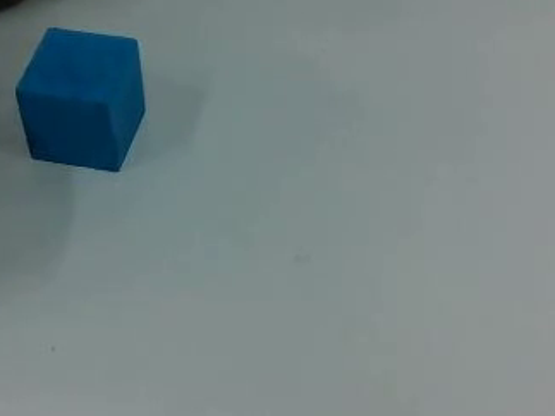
What's the distance from my viewpoint to the spot at (12, 114) in cm? Tell me briefly.
Answer:
The camera is 56.2 centimetres from the spot at (12, 114).
how far away is the blue cube at (81, 98) from the camera in this shot
Answer in cm. Tell me briefly.
Answer:
Depth: 49.8 centimetres.
Find the distance between the spot at (439, 19) and the camera. Answer in cm. Tell me briefly.
Answer:
Looks like 61.2 centimetres.
So how far away from us is the spot at (322, 110) in this picture in cm? Tell me briefly.
Answer:
Approximately 56.3 centimetres.
Camera distance of the spot at (98, 232) in cm? Tell me briefly.
Answer:
Estimated at 50.6 centimetres.
Using depth, how far is the spot at (12, 114) from the blue cube at (81, 98) in cm? Tell me briefly.
Answer:
Straight line: 8.1 centimetres.
Is the spot at (361, 100) at less than 25 centimetres from the camera? (Y/N)
Answer:
N.
Determine whether the spot at (301, 43) is positioned at a distance of less than 30 centimetres from the camera. (Y/N)
Answer:
N.
